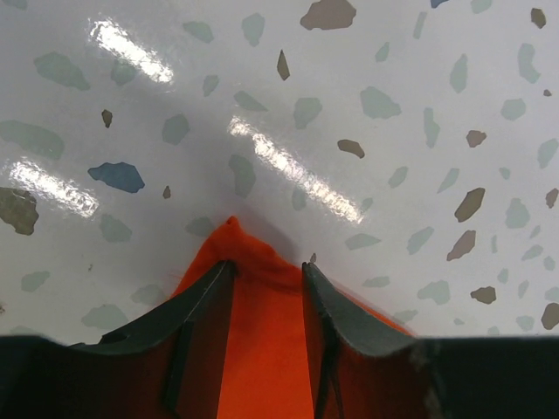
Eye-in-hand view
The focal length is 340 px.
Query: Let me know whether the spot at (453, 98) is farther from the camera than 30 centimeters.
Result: No
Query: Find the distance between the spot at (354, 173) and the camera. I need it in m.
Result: Around 0.155 meters
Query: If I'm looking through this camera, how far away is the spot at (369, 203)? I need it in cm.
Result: Around 16.1 centimeters
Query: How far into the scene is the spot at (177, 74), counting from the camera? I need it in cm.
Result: Around 12.6 centimeters
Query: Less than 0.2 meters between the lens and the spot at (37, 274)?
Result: Yes
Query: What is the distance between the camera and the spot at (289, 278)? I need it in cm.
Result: Around 16.0 centimeters
